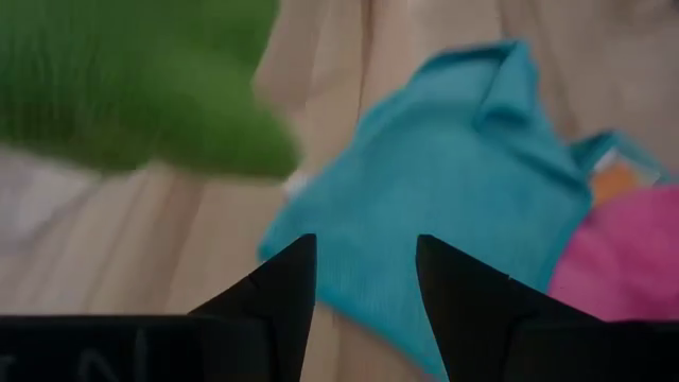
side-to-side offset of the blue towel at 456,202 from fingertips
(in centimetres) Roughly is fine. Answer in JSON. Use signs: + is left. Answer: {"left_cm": -7}
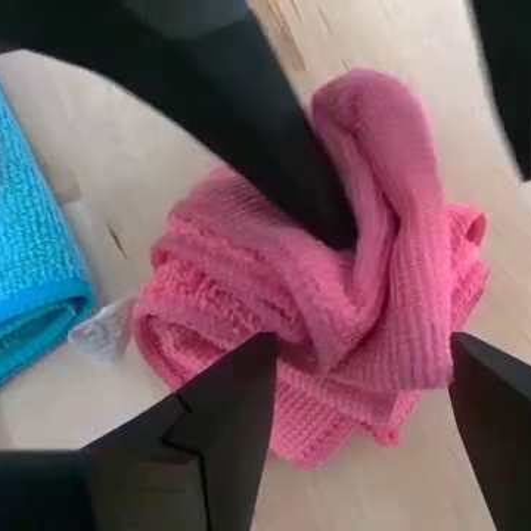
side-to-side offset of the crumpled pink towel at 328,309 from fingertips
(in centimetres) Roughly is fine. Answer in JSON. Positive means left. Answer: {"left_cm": 1}
